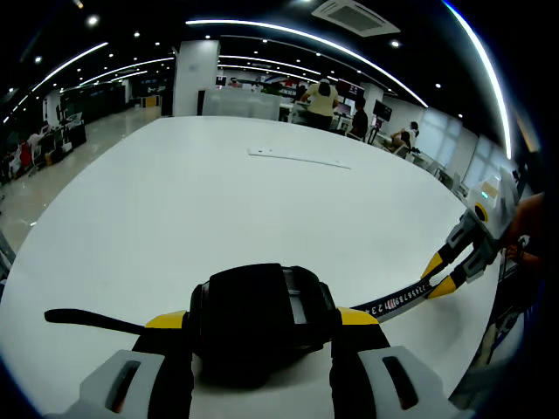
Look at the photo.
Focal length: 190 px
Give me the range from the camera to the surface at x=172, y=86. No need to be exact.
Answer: Approximately 392 centimetres
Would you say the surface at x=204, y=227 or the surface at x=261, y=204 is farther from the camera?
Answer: The surface at x=261, y=204
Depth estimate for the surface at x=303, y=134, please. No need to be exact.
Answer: Approximately 71 centimetres
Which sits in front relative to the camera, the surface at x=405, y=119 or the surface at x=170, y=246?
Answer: The surface at x=170, y=246
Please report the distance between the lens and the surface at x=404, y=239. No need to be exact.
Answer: Approximately 27 centimetres
